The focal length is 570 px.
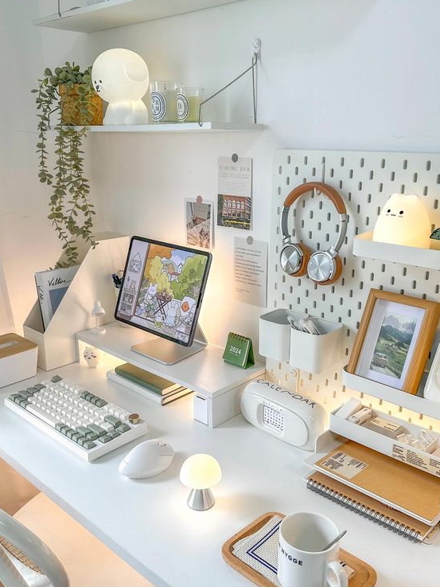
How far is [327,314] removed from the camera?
4.42 feet

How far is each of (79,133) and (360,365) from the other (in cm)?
104

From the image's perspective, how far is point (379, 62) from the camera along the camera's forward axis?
1160 millimetres

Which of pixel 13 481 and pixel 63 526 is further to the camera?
pixel 13 481

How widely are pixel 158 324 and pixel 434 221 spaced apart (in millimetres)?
835

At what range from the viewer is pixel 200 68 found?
1514mm

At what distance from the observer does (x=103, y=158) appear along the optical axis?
6.35 feet

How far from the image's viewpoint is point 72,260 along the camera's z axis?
5.84ft

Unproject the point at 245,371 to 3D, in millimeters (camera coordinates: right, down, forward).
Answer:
(67, 206, 1482)

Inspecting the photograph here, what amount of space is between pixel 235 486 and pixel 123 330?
0.77 meters

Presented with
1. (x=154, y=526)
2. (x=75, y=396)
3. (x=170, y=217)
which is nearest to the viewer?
(x=154, y=526)

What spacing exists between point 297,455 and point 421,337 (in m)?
0.39

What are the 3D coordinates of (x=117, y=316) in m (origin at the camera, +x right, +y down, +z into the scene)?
(-0.32, 0.07, 1.77)

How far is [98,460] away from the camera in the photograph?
4.09ft

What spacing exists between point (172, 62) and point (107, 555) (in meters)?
1.28

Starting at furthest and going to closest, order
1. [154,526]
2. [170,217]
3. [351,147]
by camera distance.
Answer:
1. [170,217]
2. [351,147]
3. [154,526]

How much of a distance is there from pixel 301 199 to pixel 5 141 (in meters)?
1.03

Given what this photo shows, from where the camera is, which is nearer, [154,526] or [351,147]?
[154,526]

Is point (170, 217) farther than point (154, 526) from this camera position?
Yes

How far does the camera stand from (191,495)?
3.59 feet

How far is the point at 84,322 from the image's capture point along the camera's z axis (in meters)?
1.76

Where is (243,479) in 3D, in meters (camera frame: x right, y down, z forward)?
(0.05, 0.39, 1.18)

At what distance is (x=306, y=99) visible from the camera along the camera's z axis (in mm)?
1298
